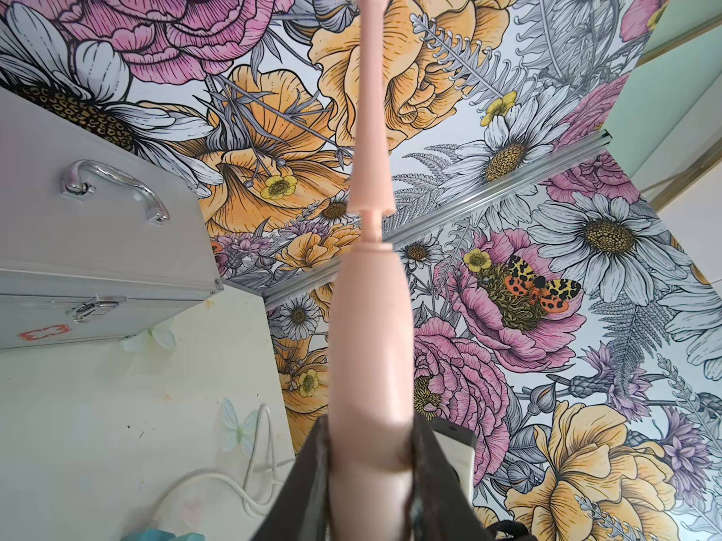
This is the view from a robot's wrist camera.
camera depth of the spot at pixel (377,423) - 79 mm.
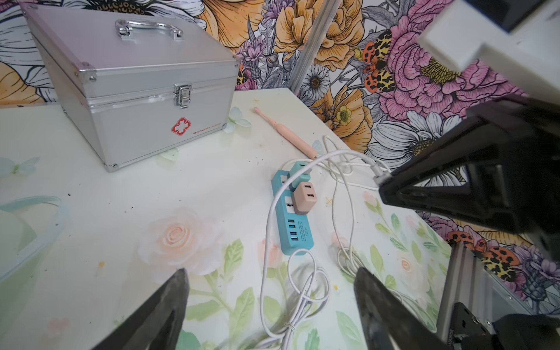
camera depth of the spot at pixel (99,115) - 254 mm.
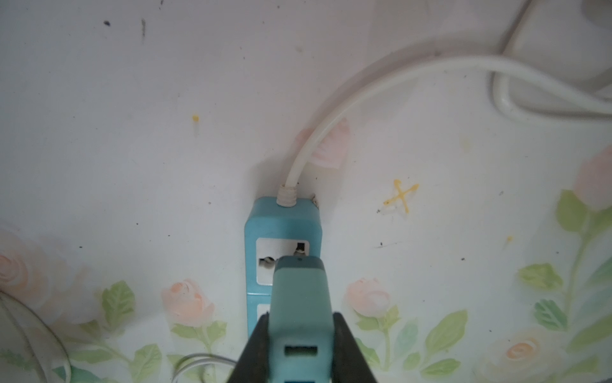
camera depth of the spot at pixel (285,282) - 101 mm.
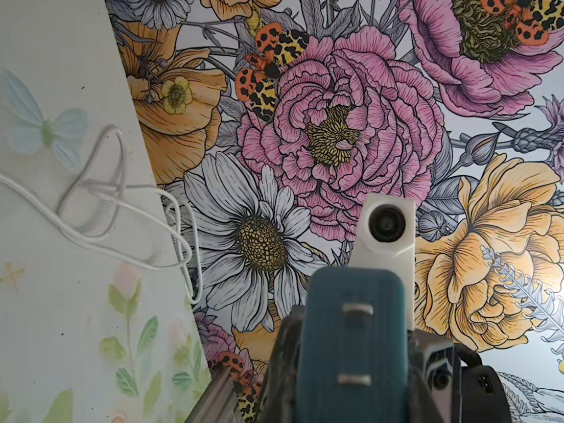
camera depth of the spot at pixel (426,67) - 541 mm.
